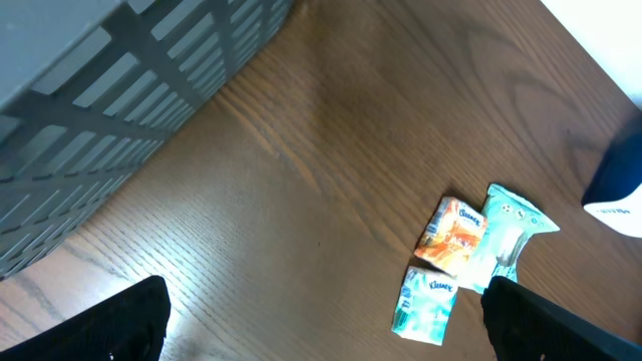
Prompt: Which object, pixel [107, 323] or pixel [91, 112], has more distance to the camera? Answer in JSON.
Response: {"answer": "pixel [91, 112]"}

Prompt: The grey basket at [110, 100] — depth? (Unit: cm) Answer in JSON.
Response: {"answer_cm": 13.3}

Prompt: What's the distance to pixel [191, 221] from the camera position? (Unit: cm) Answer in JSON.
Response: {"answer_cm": 32.4}

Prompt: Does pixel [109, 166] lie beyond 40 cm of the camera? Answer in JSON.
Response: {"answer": false}

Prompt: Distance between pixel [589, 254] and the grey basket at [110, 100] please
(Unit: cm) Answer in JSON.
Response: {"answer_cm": 52.6}

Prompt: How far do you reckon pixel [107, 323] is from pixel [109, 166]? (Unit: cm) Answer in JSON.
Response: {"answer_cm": 16.0}

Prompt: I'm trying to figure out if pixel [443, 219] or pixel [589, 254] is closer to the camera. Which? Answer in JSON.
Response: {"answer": "pixel [443, 219]"}

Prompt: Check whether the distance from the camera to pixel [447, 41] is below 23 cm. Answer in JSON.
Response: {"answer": false}

